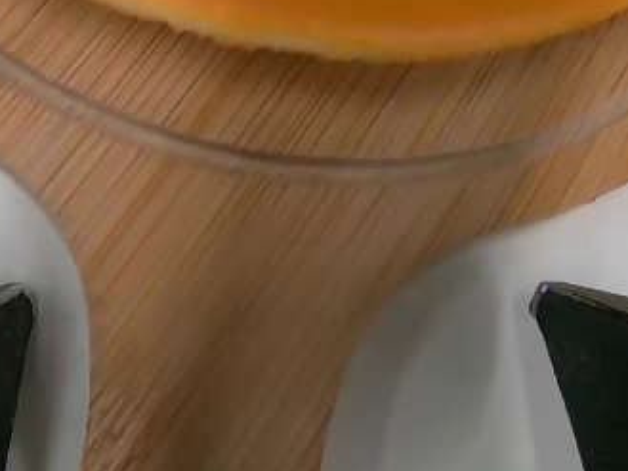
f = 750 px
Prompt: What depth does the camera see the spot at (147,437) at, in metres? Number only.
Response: 0.09

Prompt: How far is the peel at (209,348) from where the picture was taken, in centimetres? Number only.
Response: 10

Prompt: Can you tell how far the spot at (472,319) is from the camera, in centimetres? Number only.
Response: 11

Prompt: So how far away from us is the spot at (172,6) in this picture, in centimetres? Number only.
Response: 9

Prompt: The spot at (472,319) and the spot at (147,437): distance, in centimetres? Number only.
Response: 5

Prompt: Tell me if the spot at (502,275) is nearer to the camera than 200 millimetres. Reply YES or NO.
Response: YES

